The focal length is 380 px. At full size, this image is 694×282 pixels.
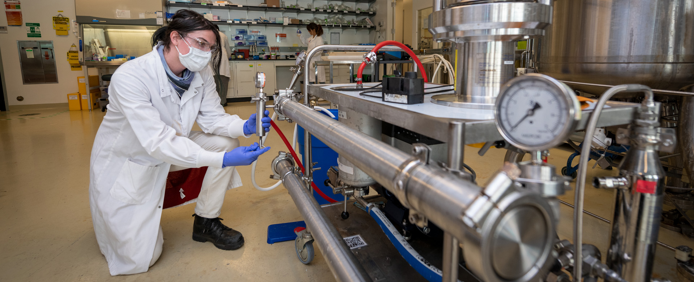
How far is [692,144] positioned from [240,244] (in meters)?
1.54

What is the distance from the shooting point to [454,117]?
605 mm

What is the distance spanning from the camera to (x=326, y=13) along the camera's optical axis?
7.39 metres

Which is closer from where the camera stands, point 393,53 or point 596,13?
point 596,13

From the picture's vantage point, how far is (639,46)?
1.11m

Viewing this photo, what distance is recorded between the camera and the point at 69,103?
18.0 ft

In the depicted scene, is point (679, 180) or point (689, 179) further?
point (679, 180)

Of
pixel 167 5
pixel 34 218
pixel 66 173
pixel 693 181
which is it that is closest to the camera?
pixel 693 181

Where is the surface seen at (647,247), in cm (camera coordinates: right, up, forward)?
(50, -18, 63)

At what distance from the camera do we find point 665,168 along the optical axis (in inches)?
68.7

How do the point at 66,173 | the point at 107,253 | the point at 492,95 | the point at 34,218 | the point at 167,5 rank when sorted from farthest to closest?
1. the point at 167,5
2. the point at 66,173
3. the point at 34,218
4. the point at 107,253
5. the point at 492,95

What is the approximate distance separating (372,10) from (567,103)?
739cm

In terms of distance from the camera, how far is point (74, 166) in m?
2.59

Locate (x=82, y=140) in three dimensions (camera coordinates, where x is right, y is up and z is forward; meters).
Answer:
(-2.35, 0.01, 3.41)

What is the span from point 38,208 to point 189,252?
39.1 inches

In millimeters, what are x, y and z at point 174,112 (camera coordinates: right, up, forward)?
(-655, 109, 1451)

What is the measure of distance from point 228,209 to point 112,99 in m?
0.75

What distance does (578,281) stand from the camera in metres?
0.55

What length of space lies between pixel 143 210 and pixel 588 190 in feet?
6.76

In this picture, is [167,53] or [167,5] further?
[167,5]

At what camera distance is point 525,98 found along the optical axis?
21.0 inches

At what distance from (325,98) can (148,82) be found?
64 centimetres

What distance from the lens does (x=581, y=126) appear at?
56 centimetres
